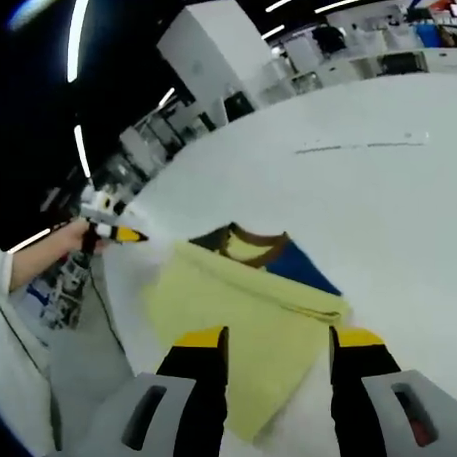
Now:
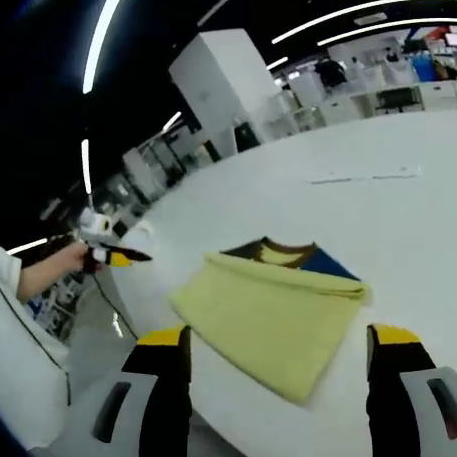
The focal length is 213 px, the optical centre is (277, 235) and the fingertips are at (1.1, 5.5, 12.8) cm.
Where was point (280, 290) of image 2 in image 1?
[239, 296]
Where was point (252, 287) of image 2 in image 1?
[215, 287]
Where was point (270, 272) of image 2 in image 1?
[232, 271]
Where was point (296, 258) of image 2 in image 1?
[263, 252]
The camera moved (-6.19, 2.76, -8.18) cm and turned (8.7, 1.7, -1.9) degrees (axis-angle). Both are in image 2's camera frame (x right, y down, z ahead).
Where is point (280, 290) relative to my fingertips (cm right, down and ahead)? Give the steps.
Same point in image 1: (239, 296)
Lens distortion: small
With the camera's turn undone = (239, 296) rotated by (-8.7, -1.7, 1.9) degrees = (227, 332)
Shift in x = 227 − 280 = -53 px
Pixels from centre = 227 − 277 = -50 px
Depth = (focal length × move right − pixels from centre × move ahead) ÷ shift = (213 × (-6.19) − (-50) × (-8.18)) ÷ (-53) = (-1318.47 − 409) ÷ (-53) = -1727.47 ÷ (-53) = 32.6 cm
Right of the camera ≈ 0.5 cm
Down from the camera ≈ 8.6 cm
Offset = (right, down, depth) − fingertips = (0.5, 8.6, 32.6) − (1.1, 5.5, 12.8) = (-0.6, 3.1, 19.8) cm
Between the fingers? no
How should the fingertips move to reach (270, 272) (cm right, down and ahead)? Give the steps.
Same point in image 1: (232, 271)
Lens distortion: small
With the camera's turn undone = (232, 271) rotated by (-8.7, -1.7, 1.9) degrees = (222, 304)
Shift in x = 222 − 270 = -48 px
Pixels from centre = 222 − 277 = -55 px
Depth = (focal length × move right − pixels from centre × move ahead) ÷ shift = (213 × (-6.19) − (-55) × (-8.18)) ÷ (-48) = (-1318.47 − 449.9) ÷ (-48) = -1768.37 ÷ (-48) = 36.8 cm
Right of the camera = (x − centre x) × depth ÷ focal length = (270 − 277) × 36.8 ÷ 213 = -1.2 cm
Down from the camera = (y − centre y) × depth ÷ focal length = (272 − 235) × 36.8 ÷ 213 = 6.4 cm
Offset = (right, down, depth) − fingertips = (-1.2, 6.4, 36.8) − (1.1, 5.5, 12.8) = (-2.3, 0.9, 24.0) cm
Between the fingers? no
